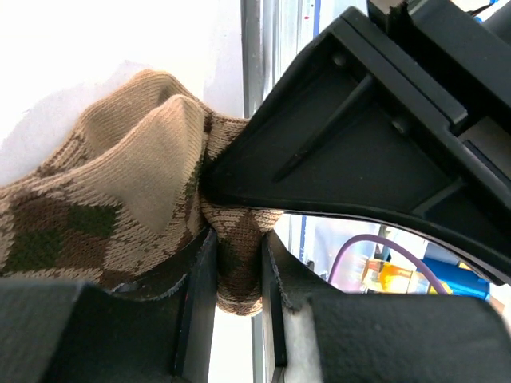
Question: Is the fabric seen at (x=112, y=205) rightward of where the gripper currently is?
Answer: no

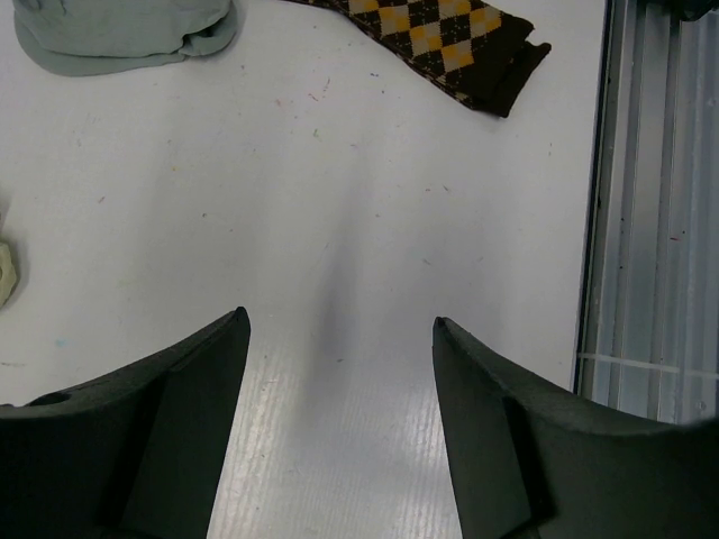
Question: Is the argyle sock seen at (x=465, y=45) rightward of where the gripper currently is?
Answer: yes

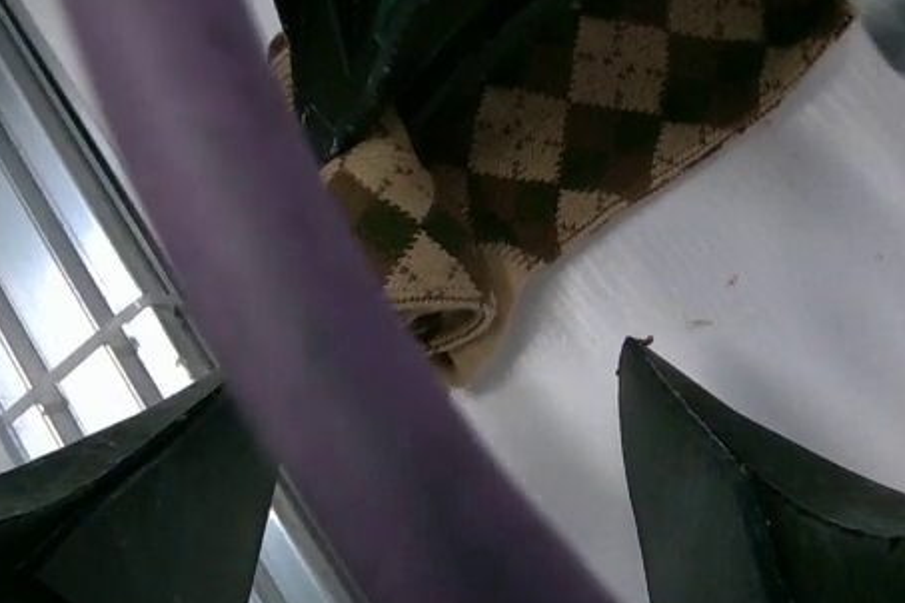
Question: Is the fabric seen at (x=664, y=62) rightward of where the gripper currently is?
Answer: yes

